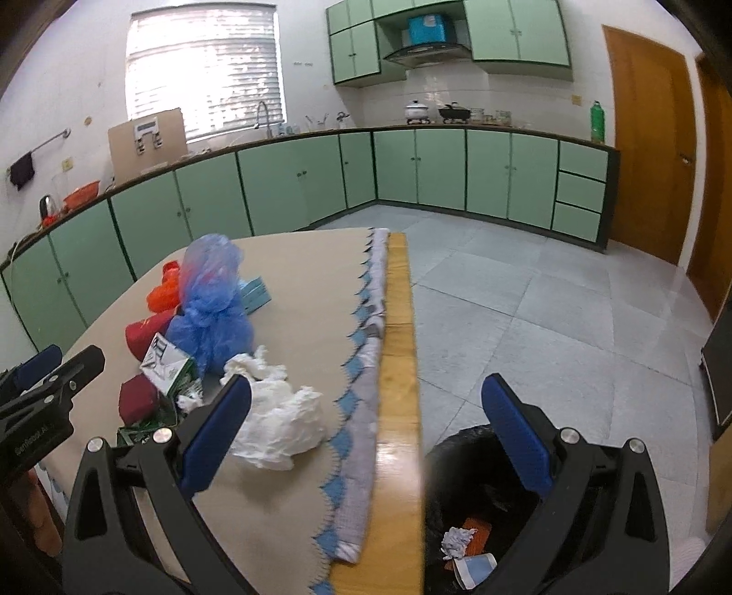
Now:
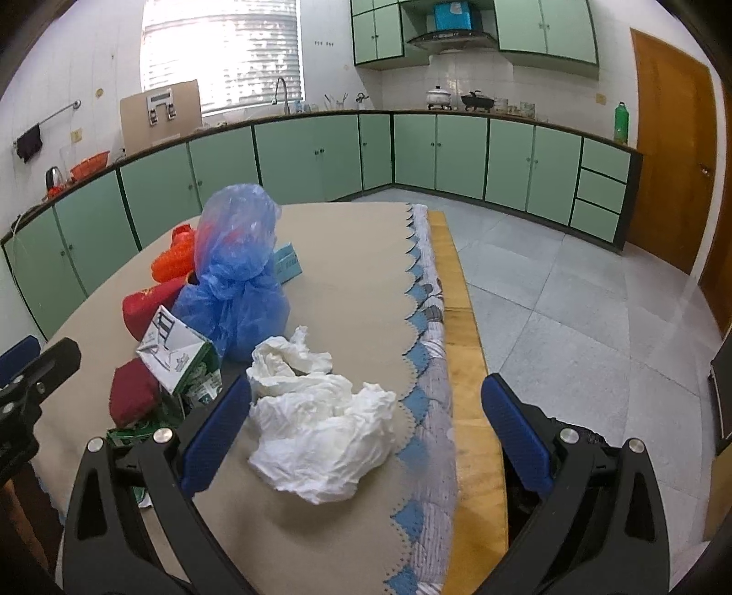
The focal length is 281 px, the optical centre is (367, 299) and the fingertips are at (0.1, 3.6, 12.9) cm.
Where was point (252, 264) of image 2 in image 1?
[221, 300]
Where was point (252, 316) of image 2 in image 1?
[224, 338]
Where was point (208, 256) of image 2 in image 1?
[189, 293]
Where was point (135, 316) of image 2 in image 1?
[136, 341]
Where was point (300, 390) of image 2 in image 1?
[254, 390]
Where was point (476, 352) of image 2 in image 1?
[409, 361]
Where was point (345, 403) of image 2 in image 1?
[282, 399]
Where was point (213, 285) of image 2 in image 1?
[194, 316]
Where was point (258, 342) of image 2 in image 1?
[229, 358]
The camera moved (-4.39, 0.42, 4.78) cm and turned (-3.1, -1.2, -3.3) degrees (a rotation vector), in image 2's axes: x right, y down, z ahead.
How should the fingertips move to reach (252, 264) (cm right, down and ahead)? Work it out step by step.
Same point in image 1: (221, 300)
Lens distortion: too large to triangulate
Depth by eye ≈ 16.5 cm
Right of the camera ≈ -7.2 cm
Down from the camera ≈ -2.2 cm
From the fingertips = (right, down, depth) - fingertips = (-7.2, -2.2, 16.5) - (0.1, 3.6, 12.9) = (-7.3, -5.8, 3.6) cm
Is that point where the fingertips would close? no
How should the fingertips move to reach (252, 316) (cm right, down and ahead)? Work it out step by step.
Same point in image 1: (224, 338)
Lens distortion: too large to triangulate
Depth by eye ≈ 17.2 cm
Right of the camera ≈ -7.5 cm
Down from the camera ≈ 1.1 cm
From the fingertips = (right, down, depth) - fingertips = (-7.5, 1.1, 17.2) - (0.1, 3.6, 12.9) = (-7.6, -2.5, 4.3) cm
Is that point where the fingertips would close? no
